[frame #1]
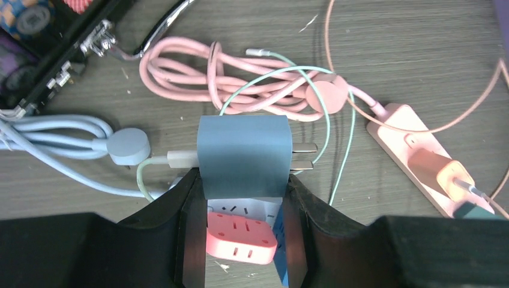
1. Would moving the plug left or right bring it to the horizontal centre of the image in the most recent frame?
right
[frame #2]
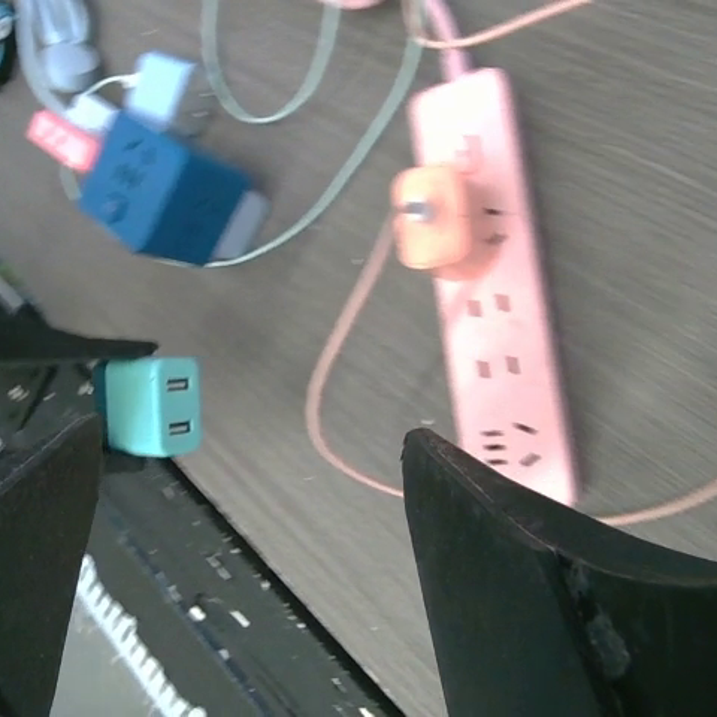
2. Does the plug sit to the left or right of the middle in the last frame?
left
